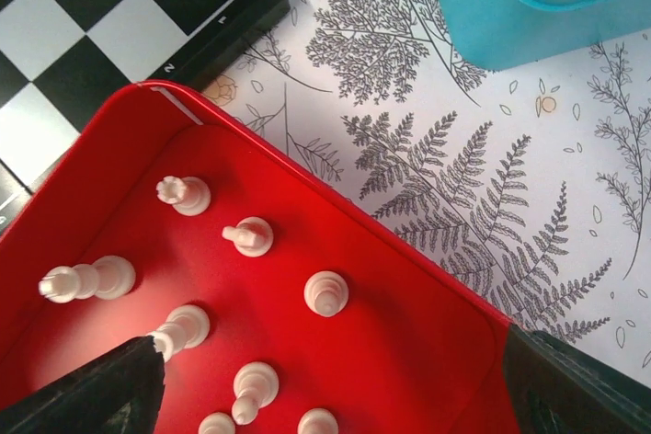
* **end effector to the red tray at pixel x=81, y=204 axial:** 6.5 centimetres
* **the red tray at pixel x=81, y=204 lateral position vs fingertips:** 10.2 centimetres to the left
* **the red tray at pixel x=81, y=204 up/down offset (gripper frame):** 1.1 centimetres up
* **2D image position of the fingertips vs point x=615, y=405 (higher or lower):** higher
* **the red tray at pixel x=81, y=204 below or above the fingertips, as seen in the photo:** above
